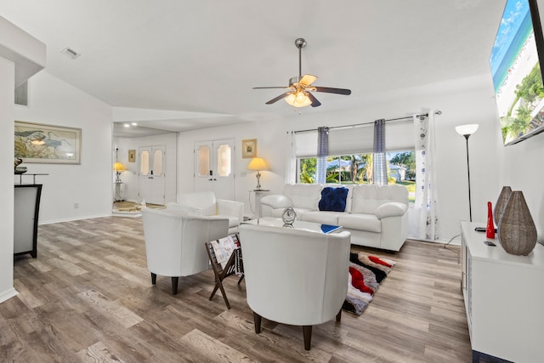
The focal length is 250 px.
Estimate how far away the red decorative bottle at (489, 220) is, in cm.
177.2
